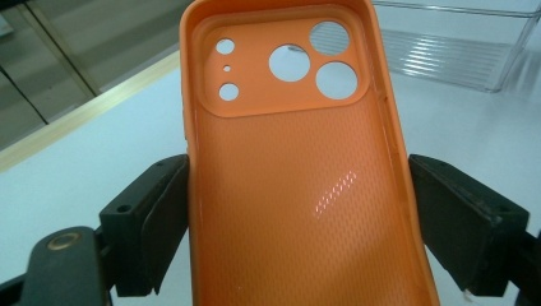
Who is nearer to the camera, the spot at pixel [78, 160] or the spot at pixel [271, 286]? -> the spot at pixel [271, 286]
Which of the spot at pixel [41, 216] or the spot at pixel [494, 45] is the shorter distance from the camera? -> the spot at pixel [41, 216]
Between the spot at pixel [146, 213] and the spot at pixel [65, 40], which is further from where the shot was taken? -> the spot at pixel [65, 40]
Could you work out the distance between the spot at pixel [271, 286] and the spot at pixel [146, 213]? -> 0.045 metres
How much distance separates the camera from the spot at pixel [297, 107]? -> 0.098 metres
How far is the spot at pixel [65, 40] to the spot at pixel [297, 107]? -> 1.492 metres
